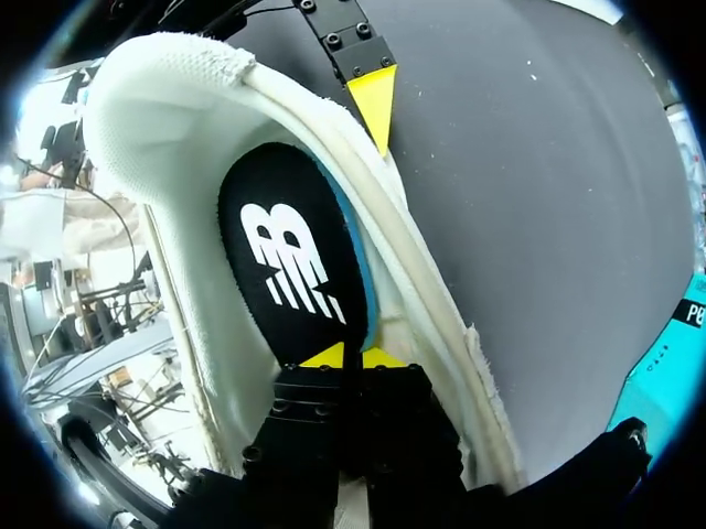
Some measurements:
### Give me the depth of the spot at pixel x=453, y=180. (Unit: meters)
0.109 m, roughly.

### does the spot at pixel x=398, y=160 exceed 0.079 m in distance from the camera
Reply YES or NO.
YES

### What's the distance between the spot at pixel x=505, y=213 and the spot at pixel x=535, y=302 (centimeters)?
5.7 cm or so.

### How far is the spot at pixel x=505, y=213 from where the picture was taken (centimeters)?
The spot at pixel x=505, y=213 sits about 10.5 cm away.

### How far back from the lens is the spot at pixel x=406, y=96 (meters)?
I'd estimate 0.107 m.

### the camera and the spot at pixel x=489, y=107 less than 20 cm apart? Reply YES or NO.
YES

